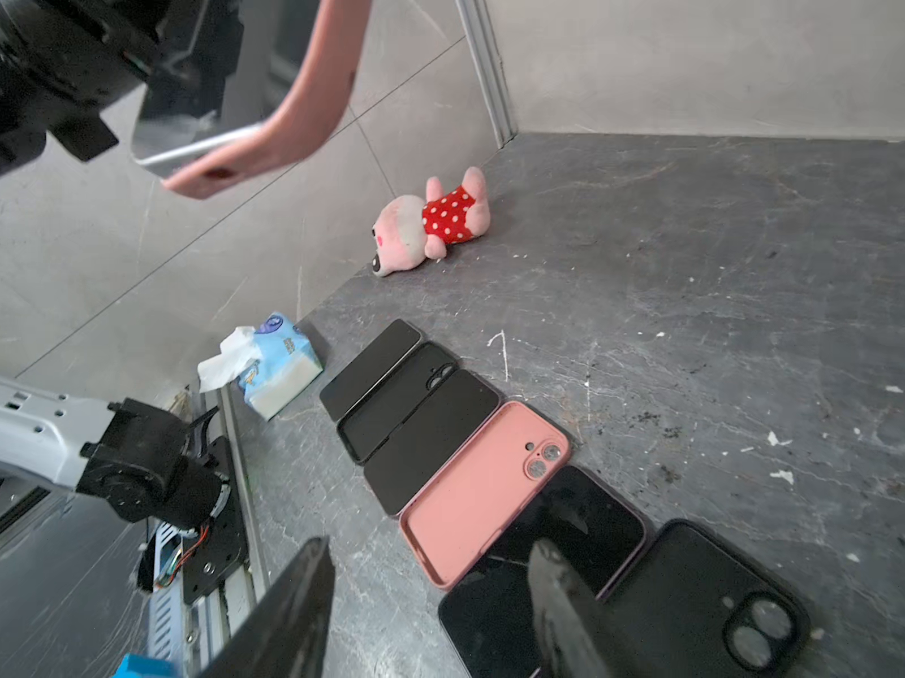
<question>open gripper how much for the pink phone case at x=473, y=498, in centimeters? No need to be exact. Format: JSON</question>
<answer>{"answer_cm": 7}</answer>
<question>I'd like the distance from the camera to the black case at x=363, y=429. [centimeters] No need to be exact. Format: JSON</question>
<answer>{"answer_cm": 43}</answer>
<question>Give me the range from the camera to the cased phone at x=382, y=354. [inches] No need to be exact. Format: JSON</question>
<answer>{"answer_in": 19}</answer>
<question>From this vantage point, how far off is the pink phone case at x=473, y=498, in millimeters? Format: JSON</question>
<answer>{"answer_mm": 322}</answer>
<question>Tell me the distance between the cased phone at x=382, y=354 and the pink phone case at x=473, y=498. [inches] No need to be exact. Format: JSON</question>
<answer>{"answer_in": 9}</answer>
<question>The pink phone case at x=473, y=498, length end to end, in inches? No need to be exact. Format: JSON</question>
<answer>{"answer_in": 6}</answer>
